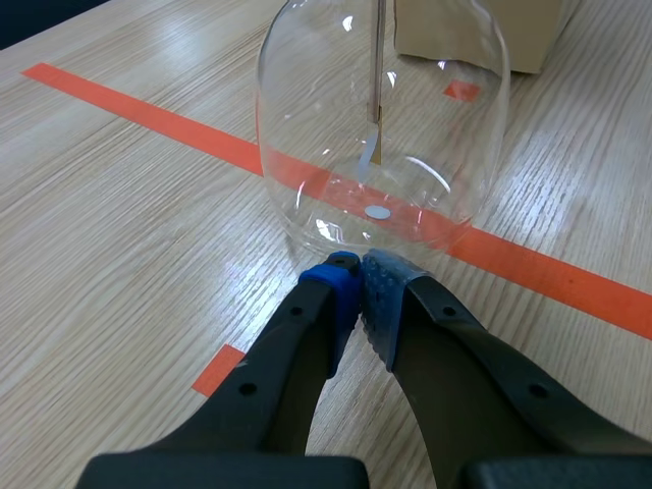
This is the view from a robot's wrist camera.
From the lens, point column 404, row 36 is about 27.0 centimetres away.
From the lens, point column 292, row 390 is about 7.3 centimetres away.
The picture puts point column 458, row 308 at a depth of 9.1 centimetres.
